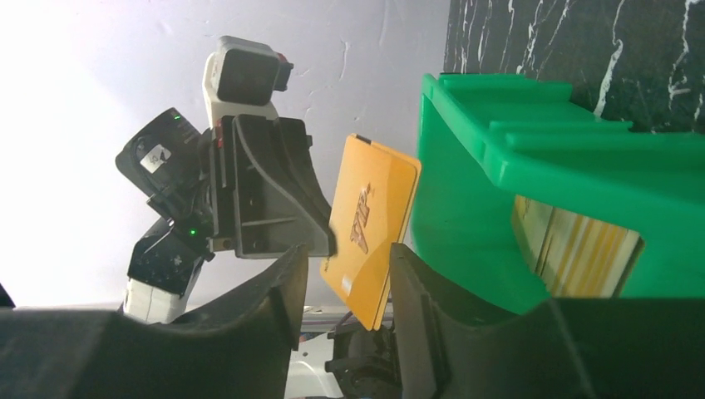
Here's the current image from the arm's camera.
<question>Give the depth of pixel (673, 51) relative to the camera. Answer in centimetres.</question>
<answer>13.6 centimetres</answer>
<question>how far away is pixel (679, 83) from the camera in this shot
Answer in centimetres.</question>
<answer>13.3 centimetres</answer>
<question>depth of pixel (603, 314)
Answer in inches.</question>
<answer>1.3 inches</answer>
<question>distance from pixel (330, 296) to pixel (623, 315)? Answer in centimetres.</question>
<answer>76.3 centimetres</answer>
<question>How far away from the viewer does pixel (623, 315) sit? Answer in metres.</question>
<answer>0.033 metres</answer>
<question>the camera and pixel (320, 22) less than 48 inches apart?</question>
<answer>Yep</answer>
